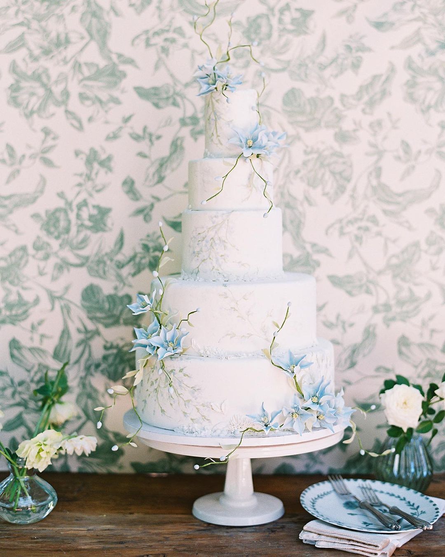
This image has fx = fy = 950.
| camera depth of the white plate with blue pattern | 143 centimeters |
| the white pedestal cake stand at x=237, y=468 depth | 149 centimeters |
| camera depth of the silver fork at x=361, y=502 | 146 centimeters |
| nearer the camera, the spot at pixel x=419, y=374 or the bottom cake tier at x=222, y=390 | the bottom cake tier at x=222, y=390 |
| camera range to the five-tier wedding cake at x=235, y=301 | 138 centimeters |
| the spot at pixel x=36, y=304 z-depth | 169 centimeters |
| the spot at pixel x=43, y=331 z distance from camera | 170 centimeters |
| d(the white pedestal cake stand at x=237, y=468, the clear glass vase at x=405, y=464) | 29 centimeters |
